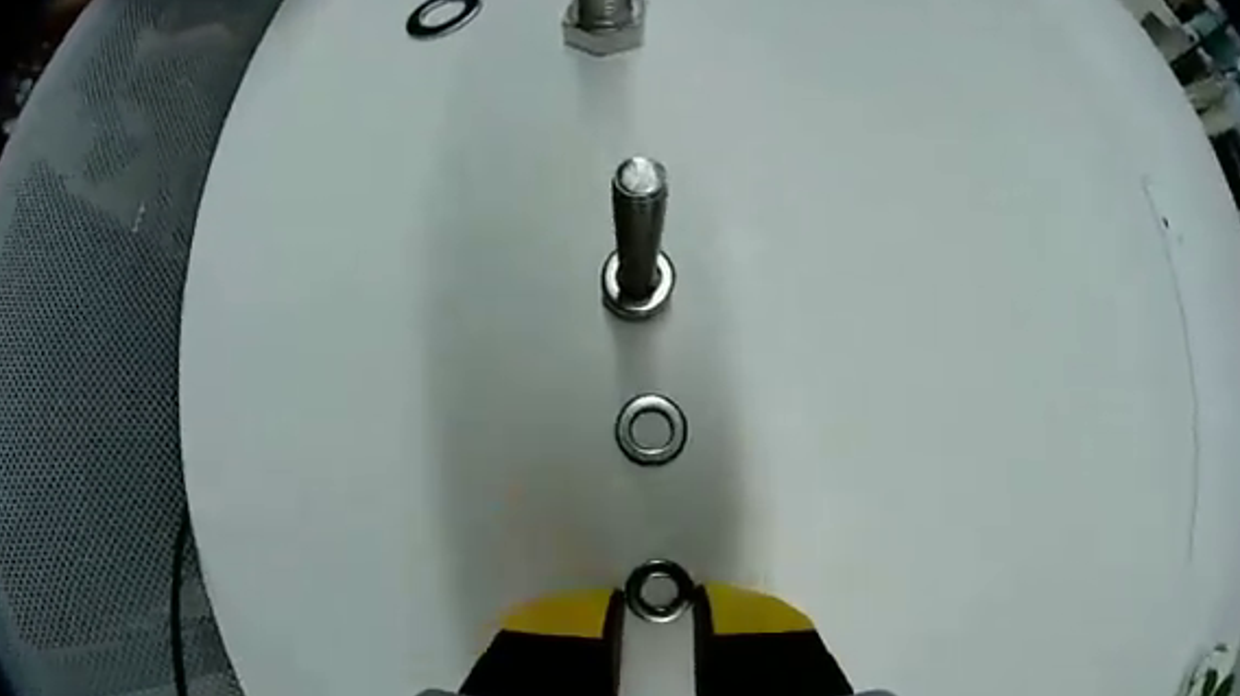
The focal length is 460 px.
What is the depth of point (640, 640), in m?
0.119
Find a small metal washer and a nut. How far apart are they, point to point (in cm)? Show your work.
Small metal washer: pixel (645, 404), depth ≈ 12.5 cm
Nut: pixel (597, 40), depth ≈ 13.0 cm
Gap across the image ≈ 12.9 cm
Depth gap = 13.0 - 12.5 = 0.5 cm
Total distance = √(gap across the image² + depth gap²) = √(12.9² + 0.5²) = 12.9 cm
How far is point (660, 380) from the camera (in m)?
0.126
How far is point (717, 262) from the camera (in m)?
0.129
